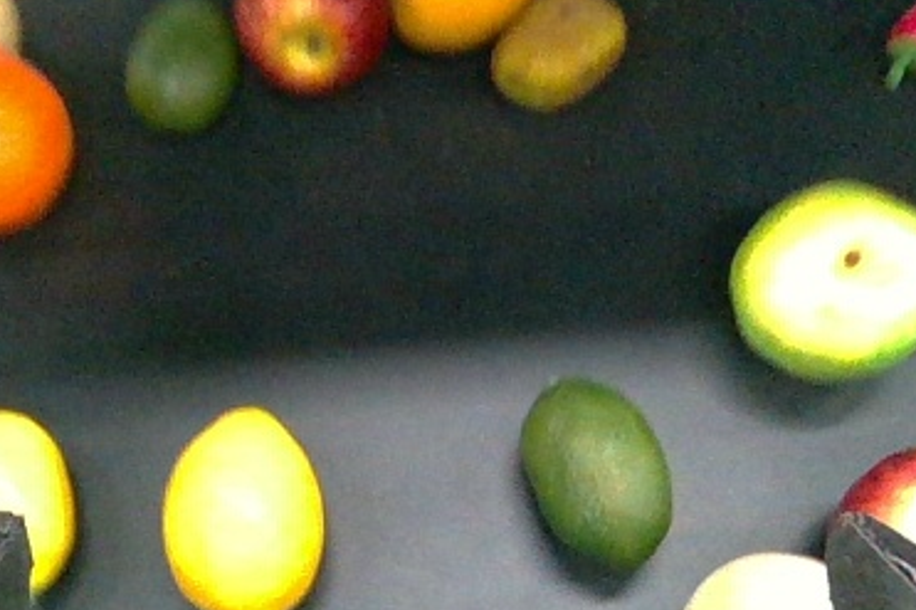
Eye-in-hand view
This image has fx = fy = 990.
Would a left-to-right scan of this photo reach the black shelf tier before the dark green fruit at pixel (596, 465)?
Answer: Yes
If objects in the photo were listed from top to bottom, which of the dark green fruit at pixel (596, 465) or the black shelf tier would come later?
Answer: The dark green fruit
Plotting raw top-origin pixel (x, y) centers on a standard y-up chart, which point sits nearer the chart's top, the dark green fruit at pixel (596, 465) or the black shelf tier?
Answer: The dark green fruit
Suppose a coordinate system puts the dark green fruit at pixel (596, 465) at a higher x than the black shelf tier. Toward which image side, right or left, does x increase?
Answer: Right
